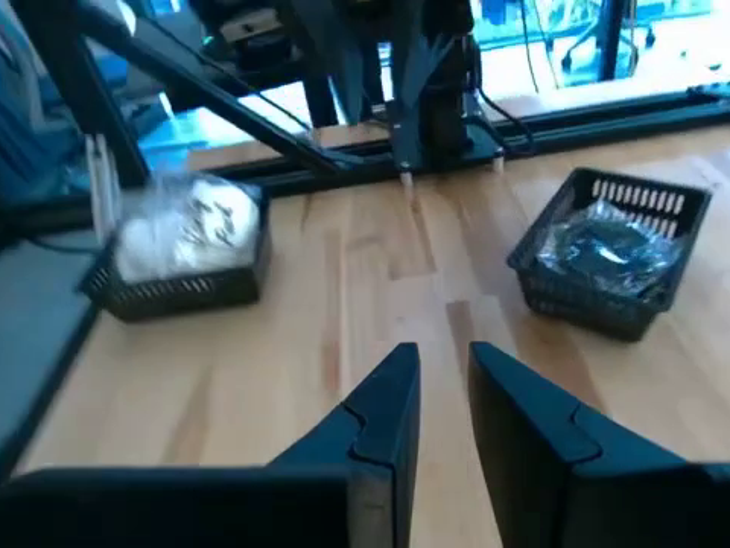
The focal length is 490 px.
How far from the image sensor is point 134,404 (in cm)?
38.6

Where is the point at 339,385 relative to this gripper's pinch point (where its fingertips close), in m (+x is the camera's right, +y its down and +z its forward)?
(-0.037, 0.063, 0.255)

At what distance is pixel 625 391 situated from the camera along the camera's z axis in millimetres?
314

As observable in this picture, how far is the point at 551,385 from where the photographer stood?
0.260 feet

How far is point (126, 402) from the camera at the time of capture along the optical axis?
38.9cm

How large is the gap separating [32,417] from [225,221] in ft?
0.69

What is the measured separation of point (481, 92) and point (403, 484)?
1.961 ft

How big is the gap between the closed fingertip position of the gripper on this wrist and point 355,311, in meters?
0.32

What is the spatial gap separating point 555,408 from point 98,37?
547mm

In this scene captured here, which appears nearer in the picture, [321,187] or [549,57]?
[321,187]

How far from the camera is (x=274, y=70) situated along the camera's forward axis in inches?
11.51

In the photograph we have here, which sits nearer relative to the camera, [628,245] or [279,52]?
[279,52]

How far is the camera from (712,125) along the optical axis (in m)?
0.55

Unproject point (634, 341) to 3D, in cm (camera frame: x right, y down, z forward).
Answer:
(19.3, 4.9, 33.8)

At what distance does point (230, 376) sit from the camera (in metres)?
0.39

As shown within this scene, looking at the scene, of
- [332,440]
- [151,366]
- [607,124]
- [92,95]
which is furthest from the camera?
[607,124]

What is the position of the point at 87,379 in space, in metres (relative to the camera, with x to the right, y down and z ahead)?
(-0.223, 0.085, 0.416)

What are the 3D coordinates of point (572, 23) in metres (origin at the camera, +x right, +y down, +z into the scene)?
(1.319, -1.590, 3.024)

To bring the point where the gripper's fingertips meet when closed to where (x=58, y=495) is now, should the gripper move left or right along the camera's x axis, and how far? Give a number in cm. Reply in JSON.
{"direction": "left", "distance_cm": 4.1}

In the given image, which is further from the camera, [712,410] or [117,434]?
[117,434]

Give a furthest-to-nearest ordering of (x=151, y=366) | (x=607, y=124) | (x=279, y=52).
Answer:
(x=607, y=124) > (x=151, y=366) > (x=279, y=52)

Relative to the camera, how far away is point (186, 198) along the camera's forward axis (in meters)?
0.44

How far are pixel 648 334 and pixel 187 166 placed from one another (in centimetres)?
59.1

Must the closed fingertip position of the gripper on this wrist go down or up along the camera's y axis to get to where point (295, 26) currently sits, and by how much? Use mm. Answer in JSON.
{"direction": "up", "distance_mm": 137}

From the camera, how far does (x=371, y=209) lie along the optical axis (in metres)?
0.54

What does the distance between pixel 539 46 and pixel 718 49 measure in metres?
1.06

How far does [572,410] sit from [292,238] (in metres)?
0.47
